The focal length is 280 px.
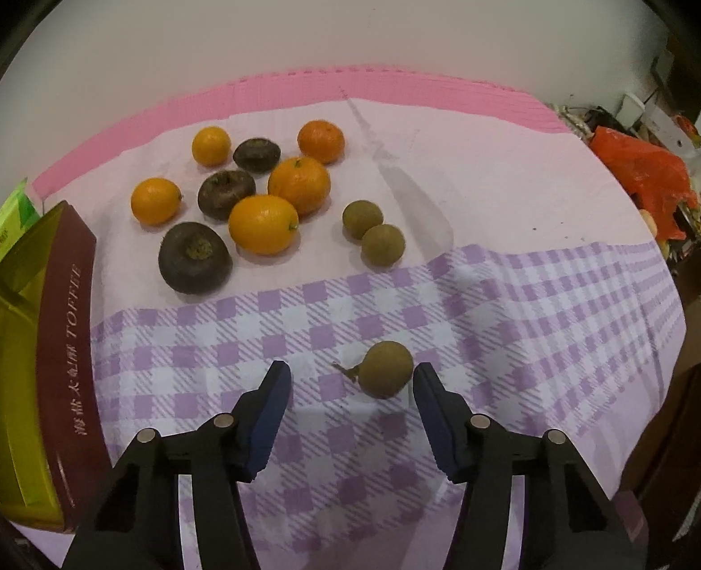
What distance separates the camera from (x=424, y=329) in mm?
155

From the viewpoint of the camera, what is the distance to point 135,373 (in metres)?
0.12

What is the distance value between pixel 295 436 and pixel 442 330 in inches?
4.00

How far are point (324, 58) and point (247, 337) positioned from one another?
17.23 inches

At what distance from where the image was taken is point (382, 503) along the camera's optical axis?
0.348 ft

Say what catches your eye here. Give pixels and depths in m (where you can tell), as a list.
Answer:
- green packet [10,225]
- short stem [351,372]: 0.142 m
- dark red toffee box [66,351]
- pink mat [350,82]: 0.330 m

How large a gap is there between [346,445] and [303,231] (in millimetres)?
140

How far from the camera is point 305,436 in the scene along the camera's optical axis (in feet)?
0.41

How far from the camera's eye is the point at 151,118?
258 millimetres

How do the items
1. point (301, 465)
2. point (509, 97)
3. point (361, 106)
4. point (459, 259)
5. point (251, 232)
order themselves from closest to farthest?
1. point (301, 465)
2. point (251, 232)
3. point (459, 259)
4. point (361, 106)
5. point (509, 97)

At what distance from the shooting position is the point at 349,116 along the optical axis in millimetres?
276

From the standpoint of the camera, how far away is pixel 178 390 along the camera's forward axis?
0.12m

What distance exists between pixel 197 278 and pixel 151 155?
0.21 meters

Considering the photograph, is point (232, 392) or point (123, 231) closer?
point (232, 392)

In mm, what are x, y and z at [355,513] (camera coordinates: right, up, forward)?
(3, -114, 103)

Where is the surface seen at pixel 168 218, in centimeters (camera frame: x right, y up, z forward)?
(-13.9, 5.2, 17.3)

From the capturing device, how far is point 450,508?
10.5cm

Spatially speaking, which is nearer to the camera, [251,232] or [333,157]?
[251,232]
